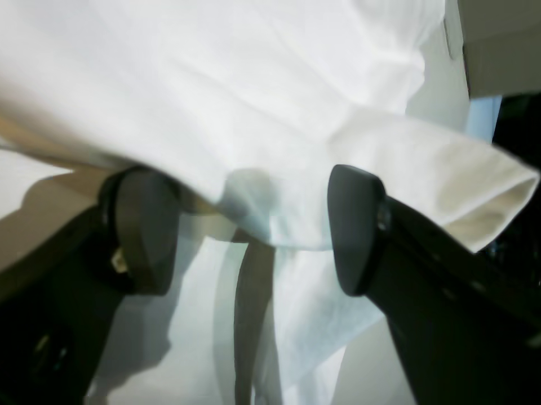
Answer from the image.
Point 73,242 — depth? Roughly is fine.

3 inches

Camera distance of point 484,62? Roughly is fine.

18 inches

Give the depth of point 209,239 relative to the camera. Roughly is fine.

6 inches

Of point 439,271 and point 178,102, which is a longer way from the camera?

point 178,102

